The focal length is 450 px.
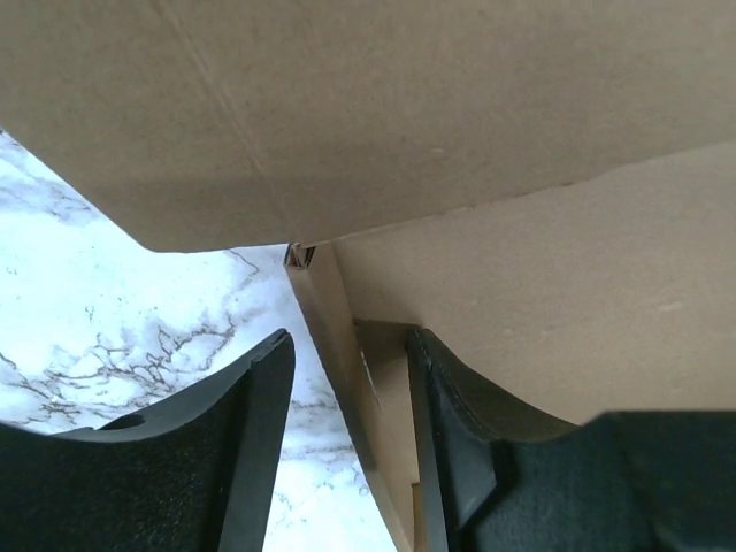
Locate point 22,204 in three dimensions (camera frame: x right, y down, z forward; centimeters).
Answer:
(-13.0, -2.9, 16.6)

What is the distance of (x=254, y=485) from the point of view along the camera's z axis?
9.6cm

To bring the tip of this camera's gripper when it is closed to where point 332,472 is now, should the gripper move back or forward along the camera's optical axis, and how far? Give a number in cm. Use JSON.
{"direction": "forward", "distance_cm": 5.9}

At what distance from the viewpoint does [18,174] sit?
0.16 metres

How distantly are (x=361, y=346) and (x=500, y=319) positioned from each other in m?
0.05

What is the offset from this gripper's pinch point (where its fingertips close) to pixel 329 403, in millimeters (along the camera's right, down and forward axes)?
(-12, 35, 50)

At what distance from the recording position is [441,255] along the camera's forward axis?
0.465 feet

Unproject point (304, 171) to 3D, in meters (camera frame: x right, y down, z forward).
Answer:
(-0.014, -0.023, 0.093)

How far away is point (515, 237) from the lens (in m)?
0.14

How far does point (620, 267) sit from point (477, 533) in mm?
111

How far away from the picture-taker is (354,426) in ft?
0.46

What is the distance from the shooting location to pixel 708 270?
147mm

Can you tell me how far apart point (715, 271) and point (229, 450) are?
0.16 m

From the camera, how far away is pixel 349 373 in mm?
136

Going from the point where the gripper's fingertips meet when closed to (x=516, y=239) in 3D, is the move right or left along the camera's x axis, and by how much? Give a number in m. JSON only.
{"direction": "right", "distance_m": 0.052}

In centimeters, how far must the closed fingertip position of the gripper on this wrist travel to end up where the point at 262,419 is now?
5.1

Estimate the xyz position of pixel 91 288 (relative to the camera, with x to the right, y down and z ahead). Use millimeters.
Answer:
(-111, 2, 176)

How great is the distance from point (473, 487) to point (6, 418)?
212 millimetres

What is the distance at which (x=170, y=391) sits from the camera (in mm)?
190

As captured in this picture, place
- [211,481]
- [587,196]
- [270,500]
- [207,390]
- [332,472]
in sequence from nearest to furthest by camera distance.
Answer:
[211,481] < [207,390] < [270,500] < [587,196] < [332,472]

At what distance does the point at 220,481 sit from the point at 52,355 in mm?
149

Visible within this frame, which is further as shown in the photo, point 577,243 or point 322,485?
point 322,485

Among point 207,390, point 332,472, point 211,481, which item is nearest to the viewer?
point 211,481

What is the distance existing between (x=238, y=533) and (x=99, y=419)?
0.459 feet

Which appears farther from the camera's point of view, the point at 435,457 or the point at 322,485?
the point at 322,485

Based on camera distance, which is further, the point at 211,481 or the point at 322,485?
the point at 322,485

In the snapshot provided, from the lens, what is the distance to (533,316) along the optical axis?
15.4 centimetres
